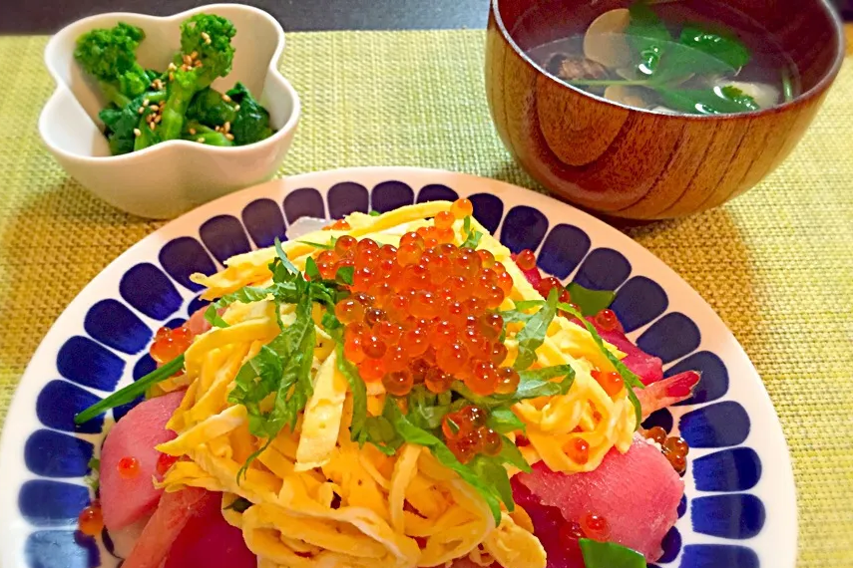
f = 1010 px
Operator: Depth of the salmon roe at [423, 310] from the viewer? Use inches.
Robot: Roughly 11in
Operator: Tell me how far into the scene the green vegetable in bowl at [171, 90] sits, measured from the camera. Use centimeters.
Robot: Roughly 37cm
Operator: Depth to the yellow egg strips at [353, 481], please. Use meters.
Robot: Roughly 0.26m
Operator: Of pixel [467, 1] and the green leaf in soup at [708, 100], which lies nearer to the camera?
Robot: The green leaf in soup at [708, 100]
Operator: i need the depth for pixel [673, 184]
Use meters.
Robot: Roughly 0.34m
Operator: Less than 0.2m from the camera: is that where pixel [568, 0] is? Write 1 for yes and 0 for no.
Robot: 0
